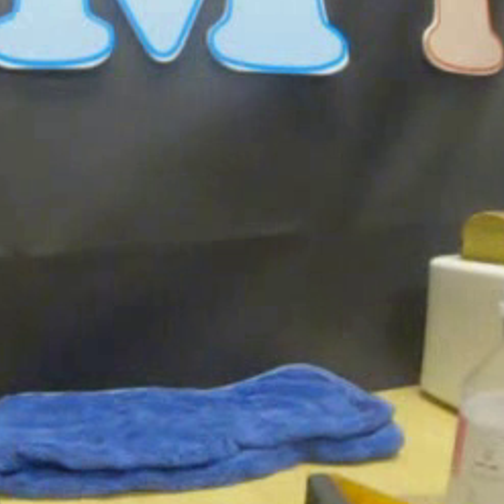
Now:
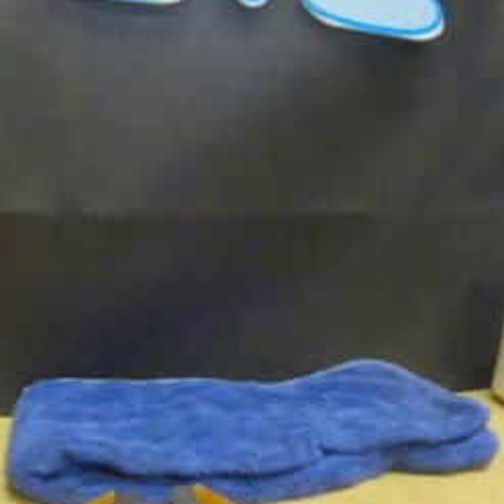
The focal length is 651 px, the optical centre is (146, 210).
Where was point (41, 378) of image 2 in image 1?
[8, 393]
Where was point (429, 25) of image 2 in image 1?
[334, 60]
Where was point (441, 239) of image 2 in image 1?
[368, 250]
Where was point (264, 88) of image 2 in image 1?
[185, 131]
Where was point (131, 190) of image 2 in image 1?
[70, 231]
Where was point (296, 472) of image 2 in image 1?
[213, 465]
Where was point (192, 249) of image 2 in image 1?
[128, 278]
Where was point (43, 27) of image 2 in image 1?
out of view
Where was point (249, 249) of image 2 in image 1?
[180, 274]
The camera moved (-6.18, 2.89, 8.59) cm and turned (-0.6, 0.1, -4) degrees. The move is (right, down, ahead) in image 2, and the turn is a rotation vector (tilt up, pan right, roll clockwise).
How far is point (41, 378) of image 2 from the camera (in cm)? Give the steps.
Match in image 1: (8, 393)
Lens distortion: too large to triangulate
Depth: about 52.0 cm
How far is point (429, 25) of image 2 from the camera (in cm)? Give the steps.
Match in image 1: (334, 60)
Lens distortion: too large to triangulate
Depth: about 59.1 cm
